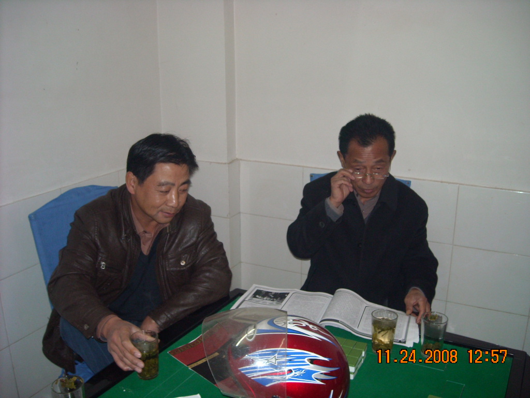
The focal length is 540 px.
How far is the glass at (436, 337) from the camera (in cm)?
149.4
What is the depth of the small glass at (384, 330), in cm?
151.4
